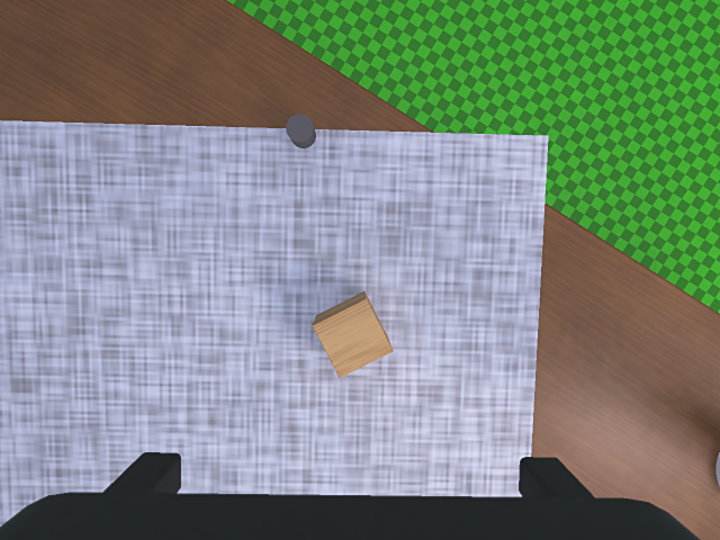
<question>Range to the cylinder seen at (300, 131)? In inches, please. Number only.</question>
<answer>16.2</answer>
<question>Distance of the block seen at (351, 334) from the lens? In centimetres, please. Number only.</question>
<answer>40.6</answer>
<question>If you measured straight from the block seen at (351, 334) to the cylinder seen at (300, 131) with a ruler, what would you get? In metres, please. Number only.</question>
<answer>0.179</answer>
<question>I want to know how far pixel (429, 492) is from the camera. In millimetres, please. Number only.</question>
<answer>472</answer>
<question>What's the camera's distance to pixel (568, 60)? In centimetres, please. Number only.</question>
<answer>103.0</answer>
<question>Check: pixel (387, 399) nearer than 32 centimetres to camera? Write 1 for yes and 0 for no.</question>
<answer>0</answer>
